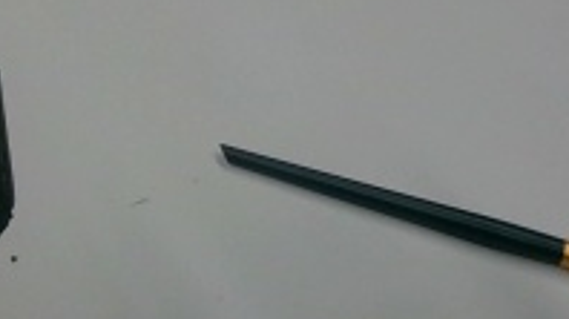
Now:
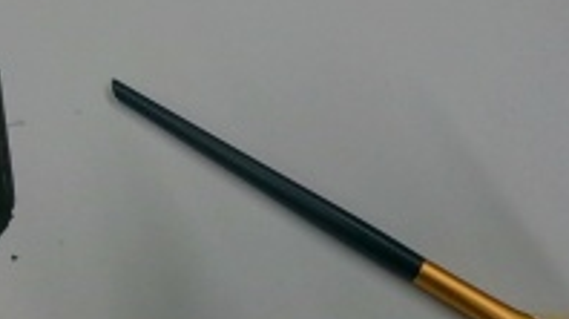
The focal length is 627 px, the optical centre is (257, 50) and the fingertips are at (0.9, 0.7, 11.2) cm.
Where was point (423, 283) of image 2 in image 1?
out of view
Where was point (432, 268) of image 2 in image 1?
out of view
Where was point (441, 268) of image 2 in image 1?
out of view
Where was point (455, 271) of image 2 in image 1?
out of view
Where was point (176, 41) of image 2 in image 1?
[266, 105]
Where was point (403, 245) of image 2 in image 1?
[542, 233]
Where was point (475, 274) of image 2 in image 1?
out of view
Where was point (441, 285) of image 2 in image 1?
out of view
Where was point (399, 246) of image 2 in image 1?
[538, 235]
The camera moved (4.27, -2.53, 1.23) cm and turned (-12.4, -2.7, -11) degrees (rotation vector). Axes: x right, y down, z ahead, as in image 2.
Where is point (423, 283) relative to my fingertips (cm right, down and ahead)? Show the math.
In image 1: out of view, so can't triangulate
Estimated depth ≈ 17.1 cm
Right of the camera = (x - centre x) × depth / focal length = (423 - 257) × 17.1 / 627 = 4.5 cm
Down from the camera = (y - centre y) × depth / focal length = (283 - 50) × 17.1 / 627 = 6.4 cm
From the fingertips = (right, down, depth) - fingertips = (4.5, 6.4, 17.1) - (0.9, 0.7, 11.2) = (3.6, 5.7, 5.9) cm
Would closing now pinch that exact spot? no
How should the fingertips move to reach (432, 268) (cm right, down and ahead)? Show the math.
In image 1: out of view, so can't triangulate
Estimated depth ≈ 17.1 cm
Right of the camera = (x - centre x) × depth / focal length = (432 - 257) × 17.1 / 627 = 4.8 cm
Down from the camera = (y - centre y) × depth / focal length = (268 - 50) × 17.1 / 627 = 5.9 cm
From the fingertips = (right, down, depth) - fingertips = (4.8, 5.9, 17.1) - (0.9, 0.7, 11.2) = (3.9, 5.2, 5.9) cm
Would closing now pinch that exact spot? no
